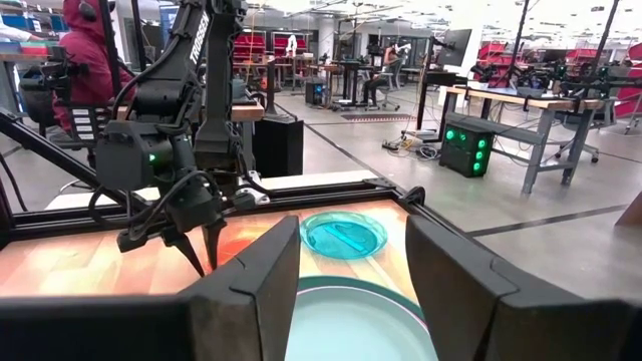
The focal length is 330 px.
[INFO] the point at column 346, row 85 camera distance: 5.28 meters
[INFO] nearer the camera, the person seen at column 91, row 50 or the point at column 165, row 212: The point at column 165, row 212
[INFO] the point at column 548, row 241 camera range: 2.22 meters
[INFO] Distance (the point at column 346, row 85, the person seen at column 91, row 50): 4.10 meters
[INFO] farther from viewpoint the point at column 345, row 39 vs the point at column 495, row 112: The point at column 345, row 39
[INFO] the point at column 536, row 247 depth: 2.14 meters
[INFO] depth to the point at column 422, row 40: 4.91 meters
